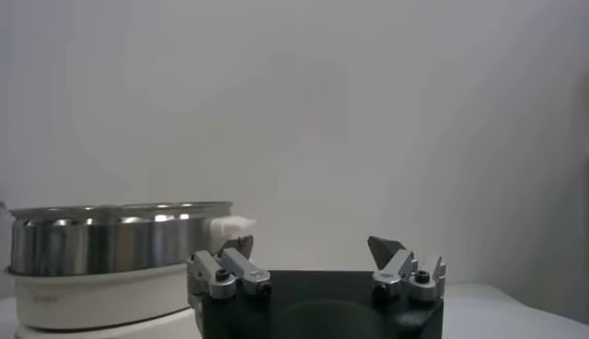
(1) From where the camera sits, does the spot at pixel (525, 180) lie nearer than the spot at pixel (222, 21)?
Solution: yes
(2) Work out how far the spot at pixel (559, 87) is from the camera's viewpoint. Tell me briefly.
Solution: 0.686 m from the camera.
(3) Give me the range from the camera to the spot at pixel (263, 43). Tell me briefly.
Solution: Approximately 0.776 m.
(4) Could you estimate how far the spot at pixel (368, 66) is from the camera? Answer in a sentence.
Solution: It's roughly 0.740 m from the lens.
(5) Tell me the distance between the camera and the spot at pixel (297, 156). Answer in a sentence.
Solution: The depth is 0.741 m.
